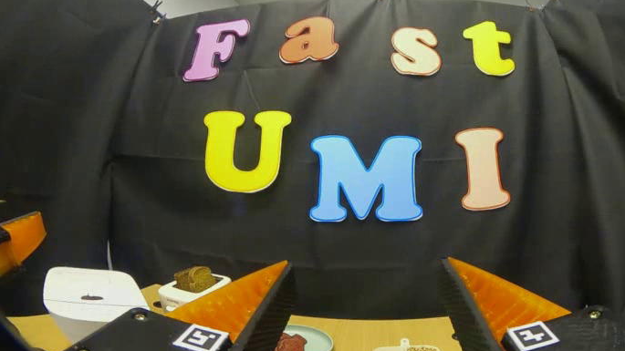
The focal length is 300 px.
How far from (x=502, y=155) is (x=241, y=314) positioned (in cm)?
95.0

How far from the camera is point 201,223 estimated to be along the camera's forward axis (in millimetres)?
992

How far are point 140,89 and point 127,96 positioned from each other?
0.290ft

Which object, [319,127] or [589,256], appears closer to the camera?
[589,256]

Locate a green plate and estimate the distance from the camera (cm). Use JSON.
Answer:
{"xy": [319, 346], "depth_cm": 58.7}

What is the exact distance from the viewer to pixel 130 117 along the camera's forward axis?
1.055m

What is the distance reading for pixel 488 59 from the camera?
871mm

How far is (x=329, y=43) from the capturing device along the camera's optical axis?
1.002 meters

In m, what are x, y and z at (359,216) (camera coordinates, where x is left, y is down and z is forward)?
(-0.137, 0.143, 0.873)

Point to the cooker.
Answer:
[85,300]

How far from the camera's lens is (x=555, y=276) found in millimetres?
601

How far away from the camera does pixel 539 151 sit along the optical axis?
2.439ft

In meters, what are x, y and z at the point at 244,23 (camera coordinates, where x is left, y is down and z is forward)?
(0.310, -0.694, 1.040)

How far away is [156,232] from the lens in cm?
101.4

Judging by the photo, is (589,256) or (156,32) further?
(156,32)

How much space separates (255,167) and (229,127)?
195 mm

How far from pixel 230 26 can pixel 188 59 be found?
23.5 centimetres

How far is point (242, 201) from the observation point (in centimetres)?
96.8
